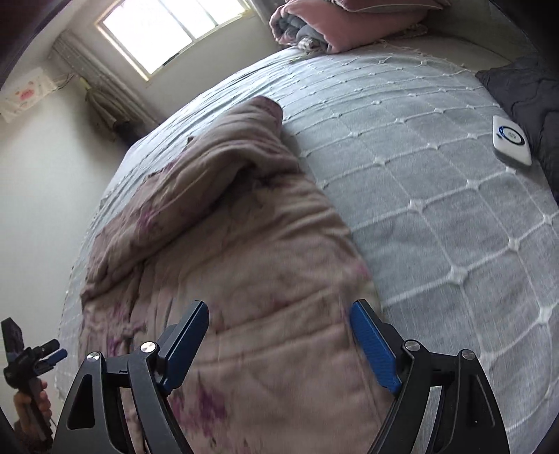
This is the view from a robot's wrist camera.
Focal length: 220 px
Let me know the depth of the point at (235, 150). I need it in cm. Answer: Close to 18.5 centimeters.
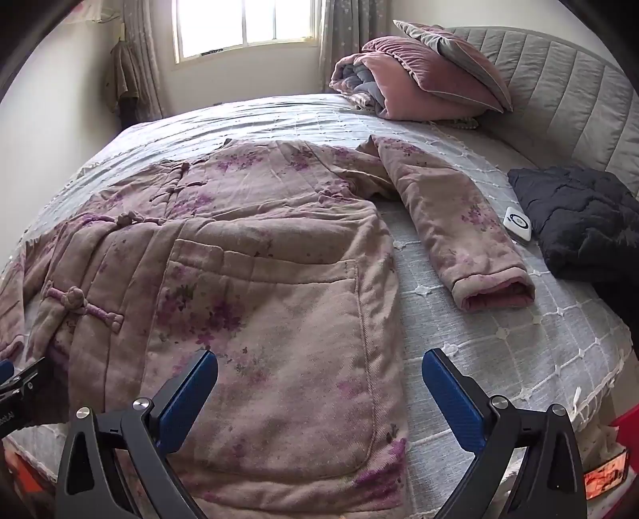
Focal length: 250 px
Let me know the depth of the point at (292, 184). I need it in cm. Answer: Close to 33.0 centimeters.
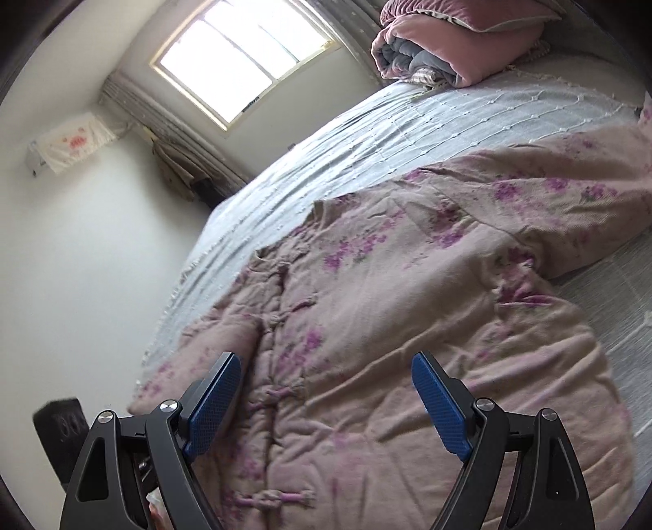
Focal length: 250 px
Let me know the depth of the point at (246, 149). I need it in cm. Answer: Close to 211.8 centimeters.
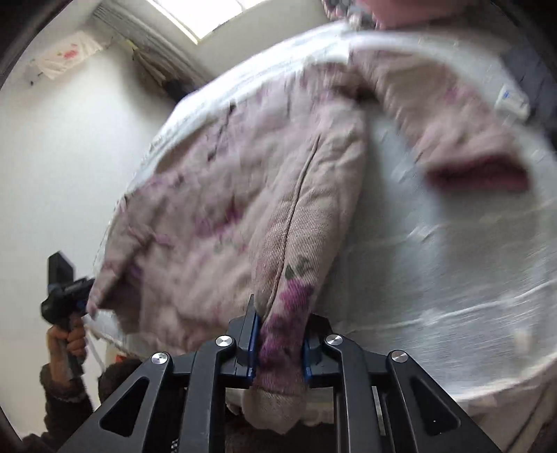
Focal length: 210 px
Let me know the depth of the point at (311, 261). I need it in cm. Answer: Close to 10.2 centimeters.
